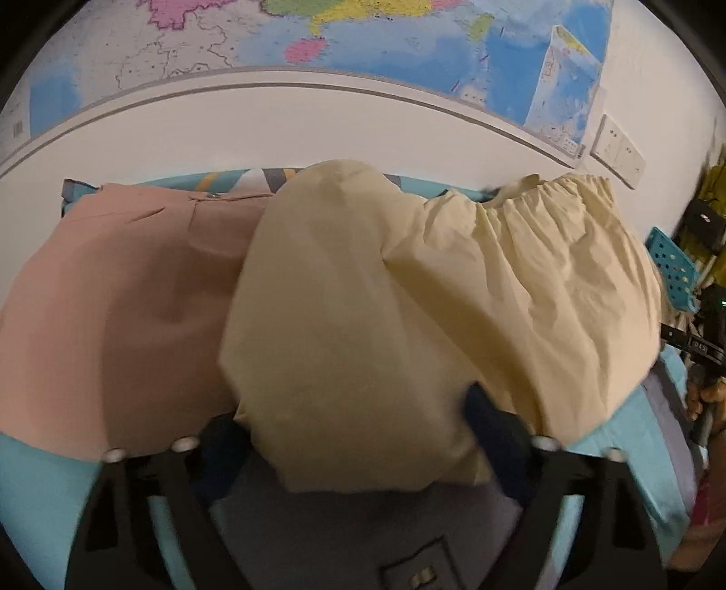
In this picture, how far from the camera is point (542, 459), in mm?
Somewhere near 59 millimeters.
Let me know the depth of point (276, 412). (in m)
About 0.09 meters.
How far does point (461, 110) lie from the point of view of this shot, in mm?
Roughly 242 millimeters from the viewpoint.
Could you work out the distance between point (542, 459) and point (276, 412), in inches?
3 inches or so.
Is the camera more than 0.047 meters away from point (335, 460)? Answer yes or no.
yes
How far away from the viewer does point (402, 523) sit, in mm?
That's 88 millimeters.
